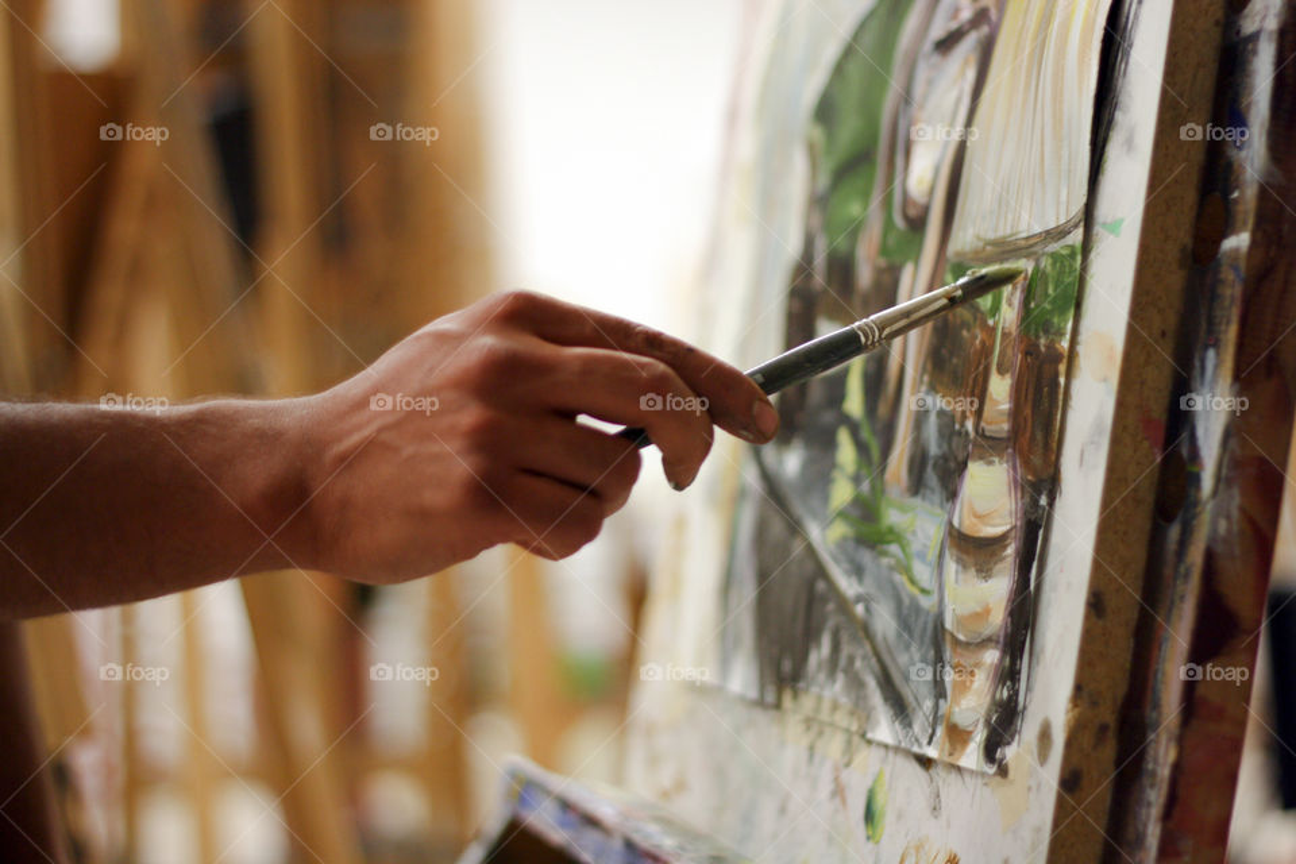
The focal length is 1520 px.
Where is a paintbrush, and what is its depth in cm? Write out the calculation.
Location: (864, 334)
Edges: (629, 439), (1022, 269)
Size in pixels = √((1022 - 629)² + (439 - 269)²) = 428 px
Real size ≈ 17.0 cm
Distance = focal length × real size / size in pixels = 1520 × 17.0 / 428 = 60.4 cm
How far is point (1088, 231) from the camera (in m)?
0.574
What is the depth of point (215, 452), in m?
0.631
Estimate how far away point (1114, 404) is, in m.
0.553
